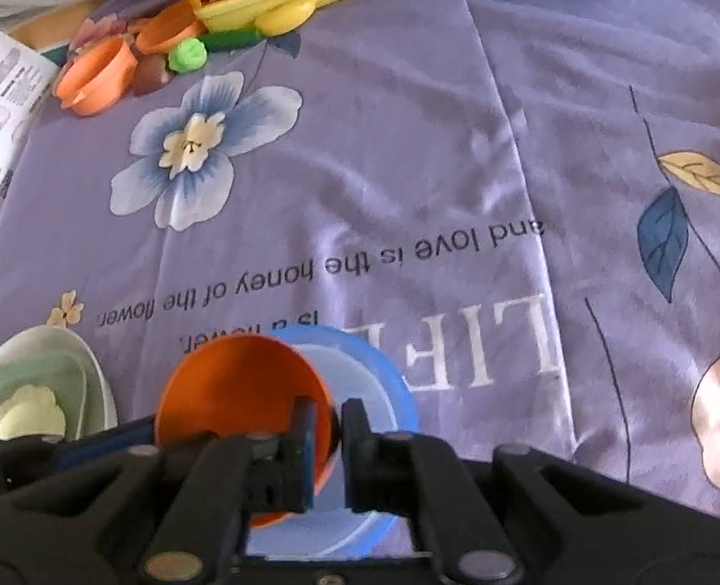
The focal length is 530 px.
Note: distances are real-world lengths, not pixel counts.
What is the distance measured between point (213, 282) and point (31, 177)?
317 millimetres

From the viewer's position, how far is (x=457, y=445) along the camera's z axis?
22.2 cm

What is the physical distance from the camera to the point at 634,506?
0.068 meters

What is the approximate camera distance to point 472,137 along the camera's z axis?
0.306 m

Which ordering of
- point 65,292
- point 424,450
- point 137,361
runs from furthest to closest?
point 65,292
point 137,361
point 424,450

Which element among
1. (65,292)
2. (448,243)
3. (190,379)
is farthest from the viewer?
(65,292)

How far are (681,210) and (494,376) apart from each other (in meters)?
0.133

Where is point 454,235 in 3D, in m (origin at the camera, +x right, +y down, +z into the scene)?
(0.050, -0.030, 0.275)

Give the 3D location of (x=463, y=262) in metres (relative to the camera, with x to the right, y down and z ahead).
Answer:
(0.053, -0.015, 0.266)

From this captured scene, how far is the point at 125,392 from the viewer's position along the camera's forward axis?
0.963 ft

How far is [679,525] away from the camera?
0.058 metres

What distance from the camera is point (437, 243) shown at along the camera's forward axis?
0.908ft

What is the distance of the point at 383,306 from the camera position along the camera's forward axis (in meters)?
0.269

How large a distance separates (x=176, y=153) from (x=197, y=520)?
0.381 metres

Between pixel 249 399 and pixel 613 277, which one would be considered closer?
pixel 249 399

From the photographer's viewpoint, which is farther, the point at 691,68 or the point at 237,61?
the point at 237,61

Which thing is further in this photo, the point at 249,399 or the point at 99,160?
the point at 99,160

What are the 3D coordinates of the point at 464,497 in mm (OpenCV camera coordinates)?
(16, 31, 75)

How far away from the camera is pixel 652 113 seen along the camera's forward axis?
0.889 ft

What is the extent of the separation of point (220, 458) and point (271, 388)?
0.258 ft

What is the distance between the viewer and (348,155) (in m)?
0.330

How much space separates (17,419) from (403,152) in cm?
31.2

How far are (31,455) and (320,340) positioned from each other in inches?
4.80
